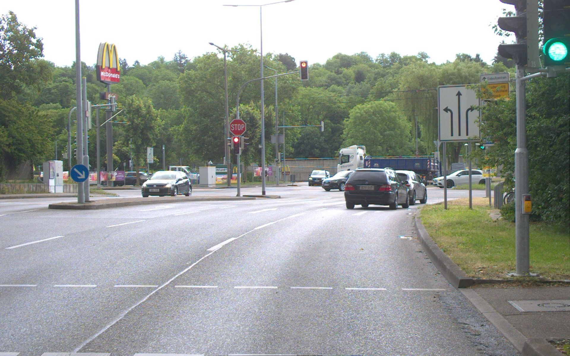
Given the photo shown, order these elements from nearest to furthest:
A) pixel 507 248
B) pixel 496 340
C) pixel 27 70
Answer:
pixel 496 340, pixel 507 248, pixel 27 70

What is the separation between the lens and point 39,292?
11.4m

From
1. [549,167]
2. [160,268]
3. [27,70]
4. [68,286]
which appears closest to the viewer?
[68,286]

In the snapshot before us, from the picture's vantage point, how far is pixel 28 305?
10383 mm

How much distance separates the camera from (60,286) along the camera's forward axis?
12.0 metres

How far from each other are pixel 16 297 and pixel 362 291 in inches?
153

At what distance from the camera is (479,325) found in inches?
370

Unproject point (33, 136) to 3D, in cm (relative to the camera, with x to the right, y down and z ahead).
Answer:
(-1314, -196, 5354)

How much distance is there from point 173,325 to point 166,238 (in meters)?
9.96

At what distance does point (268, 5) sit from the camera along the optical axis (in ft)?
196

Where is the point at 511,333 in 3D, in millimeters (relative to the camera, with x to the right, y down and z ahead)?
(1977, 1369, 8816)

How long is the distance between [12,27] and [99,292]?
164 ft

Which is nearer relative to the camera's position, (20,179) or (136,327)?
(136,327)

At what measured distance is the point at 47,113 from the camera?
187ft

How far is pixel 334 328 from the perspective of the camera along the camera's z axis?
9.18 meters

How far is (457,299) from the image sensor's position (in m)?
11.1

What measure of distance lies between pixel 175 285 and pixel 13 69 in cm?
4784

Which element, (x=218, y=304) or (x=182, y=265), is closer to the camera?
(x=218, y=304)

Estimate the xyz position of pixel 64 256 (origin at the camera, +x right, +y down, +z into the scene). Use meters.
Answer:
(-3.34, 1.24, 15.53)

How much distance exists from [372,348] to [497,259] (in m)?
6.31

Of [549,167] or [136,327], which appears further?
[549,167]

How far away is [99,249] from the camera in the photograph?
16794 mm

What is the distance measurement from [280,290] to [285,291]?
164 millimetres
